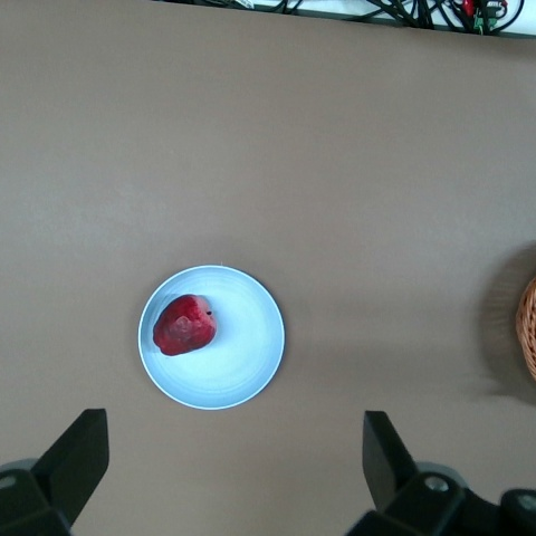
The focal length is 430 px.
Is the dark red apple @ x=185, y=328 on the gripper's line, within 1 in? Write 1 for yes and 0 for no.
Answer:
0
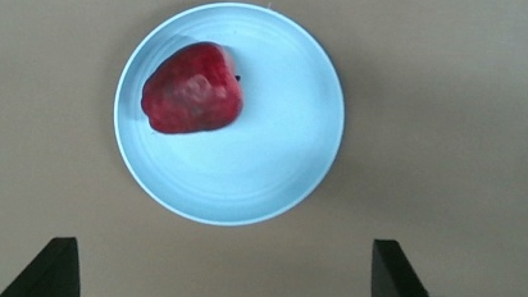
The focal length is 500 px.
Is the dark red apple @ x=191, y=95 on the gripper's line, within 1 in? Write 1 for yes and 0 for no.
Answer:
0
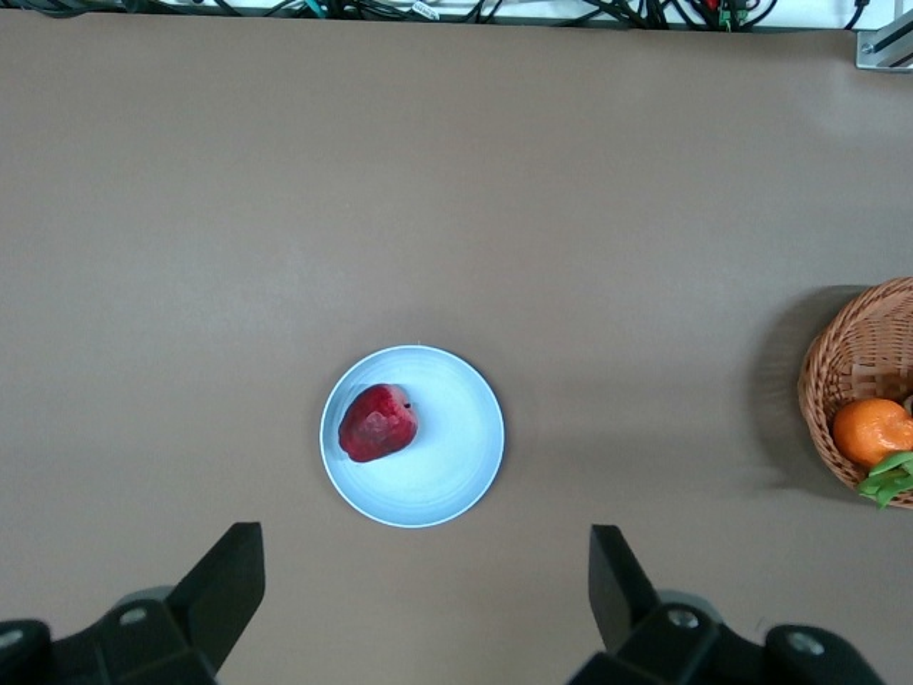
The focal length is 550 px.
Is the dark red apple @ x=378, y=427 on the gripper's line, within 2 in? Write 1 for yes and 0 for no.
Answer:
0
